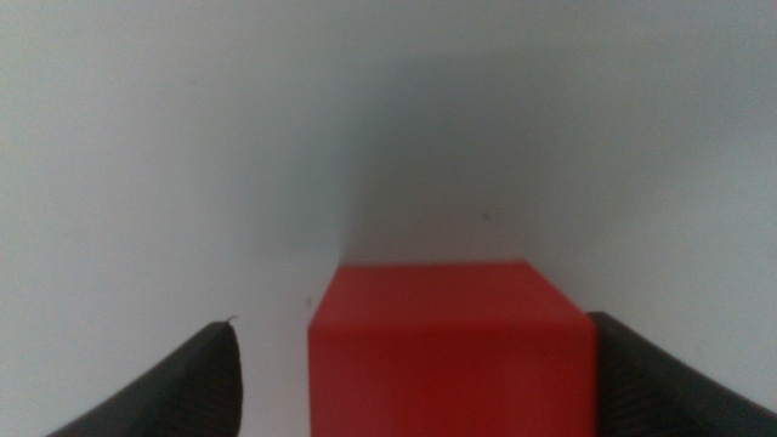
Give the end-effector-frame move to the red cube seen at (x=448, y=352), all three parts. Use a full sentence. Reaching the red cube seen at (x=448, y=352) means the fingers travel 0.2 in to the right, 0.4 in up and 0.6 in back.
